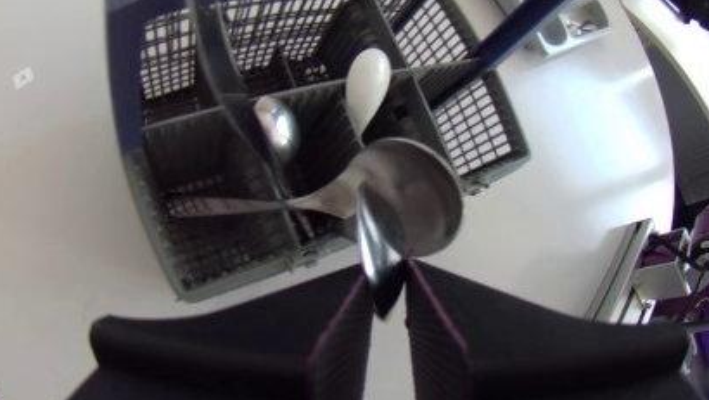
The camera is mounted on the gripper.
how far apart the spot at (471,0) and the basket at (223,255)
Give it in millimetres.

approx 411 millimetres

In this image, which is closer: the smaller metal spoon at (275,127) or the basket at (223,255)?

The smaller metal spoon, I think.

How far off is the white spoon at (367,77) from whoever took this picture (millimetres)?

187 millimetres from the camera.

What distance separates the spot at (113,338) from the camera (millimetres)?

Close to 42 millimetres.

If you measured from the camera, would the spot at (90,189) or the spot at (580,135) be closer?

That would be the spot at (90,189).

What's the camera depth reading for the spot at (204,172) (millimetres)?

About 234 millimetres from the camera.

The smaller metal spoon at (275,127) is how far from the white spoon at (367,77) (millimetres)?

Approximately 52 millimetres.

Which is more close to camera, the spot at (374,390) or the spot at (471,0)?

The spot at (374,390), by the look of it.

